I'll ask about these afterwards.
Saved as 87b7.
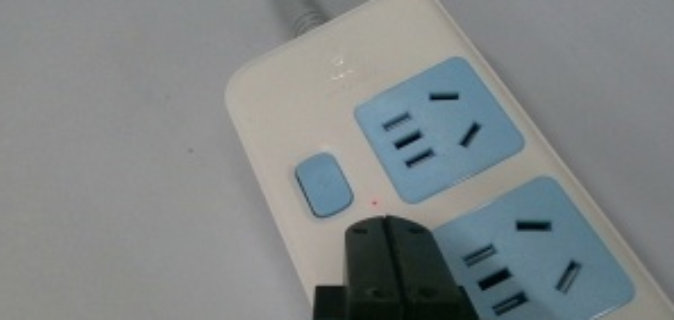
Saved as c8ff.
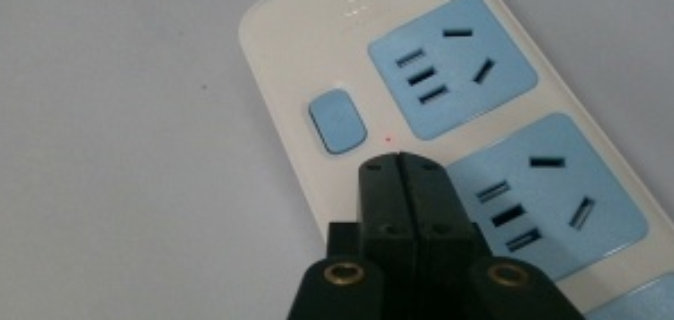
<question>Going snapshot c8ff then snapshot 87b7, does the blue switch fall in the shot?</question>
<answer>Yes.</answer>
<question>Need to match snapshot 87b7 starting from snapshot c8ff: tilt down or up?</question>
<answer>Up.</answer>
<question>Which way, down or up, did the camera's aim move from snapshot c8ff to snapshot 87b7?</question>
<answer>Up.</answer>
